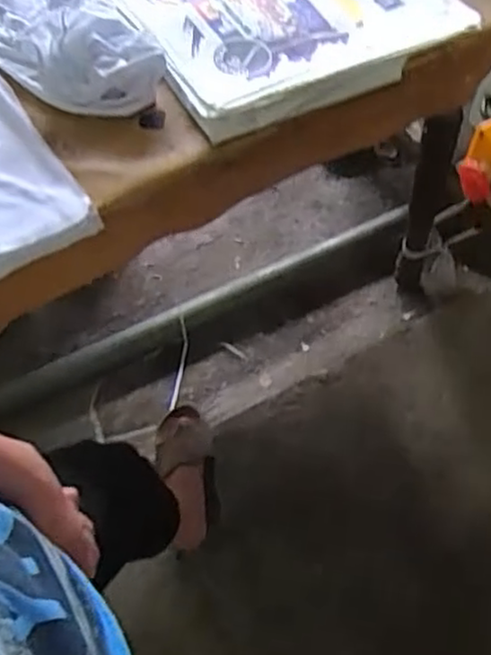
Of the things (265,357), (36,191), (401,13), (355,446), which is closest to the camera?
(36,191)

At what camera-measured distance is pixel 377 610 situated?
124.8 centimetres

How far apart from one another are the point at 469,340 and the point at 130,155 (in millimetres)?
847

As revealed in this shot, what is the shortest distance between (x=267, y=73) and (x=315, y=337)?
76.1cm

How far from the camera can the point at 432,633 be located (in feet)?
4.02

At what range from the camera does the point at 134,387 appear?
149.7 cm

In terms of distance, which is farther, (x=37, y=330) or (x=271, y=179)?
(x=37, y=330)

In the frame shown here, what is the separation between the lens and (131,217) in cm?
83.6

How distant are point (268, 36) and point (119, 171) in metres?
0.27

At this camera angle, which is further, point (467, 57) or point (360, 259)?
point (360, 259)

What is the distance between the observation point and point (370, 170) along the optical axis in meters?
1.75

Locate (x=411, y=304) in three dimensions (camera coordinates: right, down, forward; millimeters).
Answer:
(386, -56, 1591)

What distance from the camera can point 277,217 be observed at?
1.74 metres

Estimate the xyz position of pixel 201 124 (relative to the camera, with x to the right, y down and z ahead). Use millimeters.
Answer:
(-49, -241, 837)

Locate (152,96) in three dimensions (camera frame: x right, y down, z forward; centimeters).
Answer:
(-10.8, -27.8, 85.4)

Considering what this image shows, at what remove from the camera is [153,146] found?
83.8cm

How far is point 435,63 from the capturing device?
0.93 meters

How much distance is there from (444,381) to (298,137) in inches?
26.53

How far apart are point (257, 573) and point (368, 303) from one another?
614mm

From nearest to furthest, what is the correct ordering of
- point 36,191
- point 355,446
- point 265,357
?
point 36,191 < point 355,446 < point 265,357

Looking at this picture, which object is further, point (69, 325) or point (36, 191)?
point (69, 325)

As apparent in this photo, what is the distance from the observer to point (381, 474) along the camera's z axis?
1.34 metres

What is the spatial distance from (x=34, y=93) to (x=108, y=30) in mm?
122
